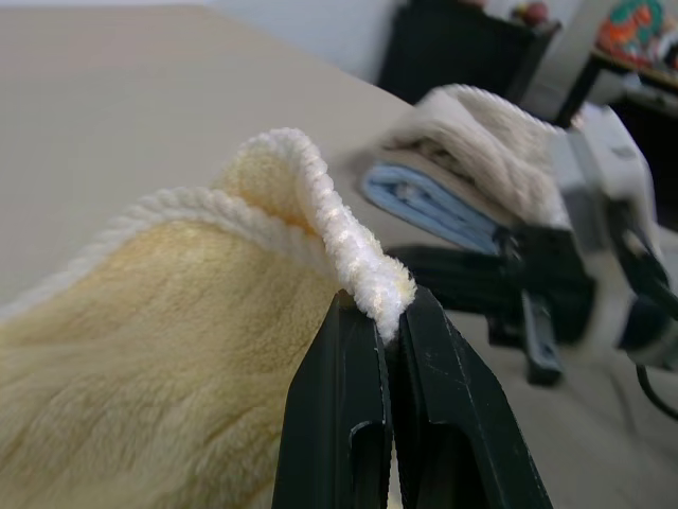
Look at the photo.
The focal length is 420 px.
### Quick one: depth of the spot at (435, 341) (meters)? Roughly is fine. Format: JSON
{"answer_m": 0.07}

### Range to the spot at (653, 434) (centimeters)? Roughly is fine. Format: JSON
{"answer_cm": 24}

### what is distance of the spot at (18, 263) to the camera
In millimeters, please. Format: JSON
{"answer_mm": 209}

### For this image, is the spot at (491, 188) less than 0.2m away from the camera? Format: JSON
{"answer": false}

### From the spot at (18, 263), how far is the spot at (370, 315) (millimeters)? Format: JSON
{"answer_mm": 215}

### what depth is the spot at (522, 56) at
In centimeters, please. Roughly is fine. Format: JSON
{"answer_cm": 95}

